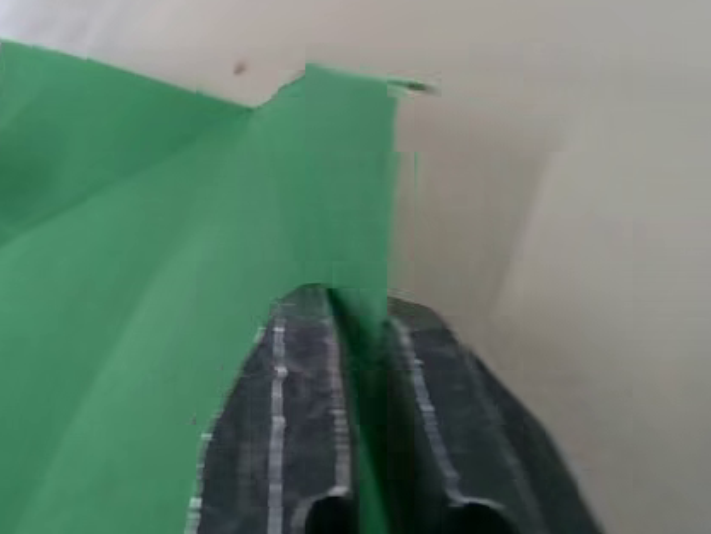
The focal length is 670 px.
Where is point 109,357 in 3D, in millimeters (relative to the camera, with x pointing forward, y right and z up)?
(137, -51, -19)

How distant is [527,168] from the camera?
0.413 feet

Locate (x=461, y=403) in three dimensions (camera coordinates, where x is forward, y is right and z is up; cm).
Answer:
(6.9, 1.0, -1.4)

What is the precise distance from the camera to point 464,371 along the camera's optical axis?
2.90 inches

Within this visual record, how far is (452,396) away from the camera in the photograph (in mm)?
70

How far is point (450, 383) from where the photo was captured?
7.1 cm

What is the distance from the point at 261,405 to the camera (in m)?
0.068

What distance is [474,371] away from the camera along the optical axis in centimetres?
7.5

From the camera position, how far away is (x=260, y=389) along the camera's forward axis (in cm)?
7.0

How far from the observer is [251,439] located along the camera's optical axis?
0.064 meters

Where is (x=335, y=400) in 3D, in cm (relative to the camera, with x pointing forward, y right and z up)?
(6.7, -0.2, -1.3)

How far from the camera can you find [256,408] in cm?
6.7
